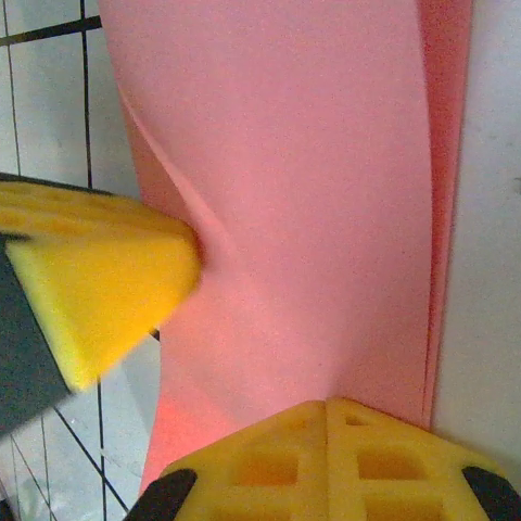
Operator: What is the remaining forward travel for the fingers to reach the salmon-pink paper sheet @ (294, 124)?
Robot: approx. 0.015 meters
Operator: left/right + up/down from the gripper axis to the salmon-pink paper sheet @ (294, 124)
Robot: left 0.006 meters, up 0.060 meters
